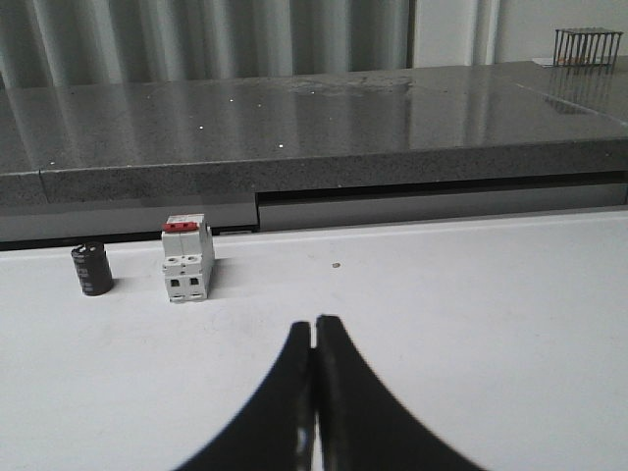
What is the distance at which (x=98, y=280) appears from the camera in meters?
0.479

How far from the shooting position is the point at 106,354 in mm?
403

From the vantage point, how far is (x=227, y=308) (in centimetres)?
45.3

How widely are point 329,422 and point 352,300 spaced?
1.239 feet

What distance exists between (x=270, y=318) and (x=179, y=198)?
209 mm

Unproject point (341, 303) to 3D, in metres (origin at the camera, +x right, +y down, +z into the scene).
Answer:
(0.029, 0.074, 0.452)

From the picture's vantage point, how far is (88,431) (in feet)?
1.092

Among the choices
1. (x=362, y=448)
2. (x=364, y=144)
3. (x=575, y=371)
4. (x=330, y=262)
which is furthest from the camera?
(x=364, y=144)

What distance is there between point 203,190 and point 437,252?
27.1 cm

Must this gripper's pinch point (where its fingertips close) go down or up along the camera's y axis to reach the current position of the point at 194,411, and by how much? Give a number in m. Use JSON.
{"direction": "down", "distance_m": 0.101}

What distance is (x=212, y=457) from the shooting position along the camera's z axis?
0.209ft

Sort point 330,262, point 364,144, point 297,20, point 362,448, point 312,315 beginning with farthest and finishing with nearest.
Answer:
point 297,20, point 364,144, point 330,262, point 312,315, point 362,448

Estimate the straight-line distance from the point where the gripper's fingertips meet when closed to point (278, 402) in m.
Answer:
0.039

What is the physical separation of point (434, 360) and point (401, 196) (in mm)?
249

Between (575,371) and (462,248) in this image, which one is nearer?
(575,371)

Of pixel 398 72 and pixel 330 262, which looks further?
pixel 398 72

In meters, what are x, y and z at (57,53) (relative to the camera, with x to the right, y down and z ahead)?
(-0.529, -0.356, 1.018)

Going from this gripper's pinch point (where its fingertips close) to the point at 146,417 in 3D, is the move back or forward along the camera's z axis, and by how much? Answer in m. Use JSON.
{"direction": "forward", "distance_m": 0.225}

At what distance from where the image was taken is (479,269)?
19.54 inches

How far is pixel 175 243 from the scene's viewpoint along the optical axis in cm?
45.3

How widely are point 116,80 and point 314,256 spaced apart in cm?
75.1

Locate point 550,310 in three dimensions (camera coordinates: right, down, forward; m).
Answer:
(0.212, 0.076, 0.431)

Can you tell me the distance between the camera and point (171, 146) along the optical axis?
597 millimetres

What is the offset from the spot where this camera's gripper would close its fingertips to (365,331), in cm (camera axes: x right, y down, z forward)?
(4.4, 6.0, 29.8)

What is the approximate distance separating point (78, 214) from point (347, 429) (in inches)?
22.67

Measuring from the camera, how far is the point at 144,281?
50.4 centimetres

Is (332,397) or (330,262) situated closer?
(332,397)
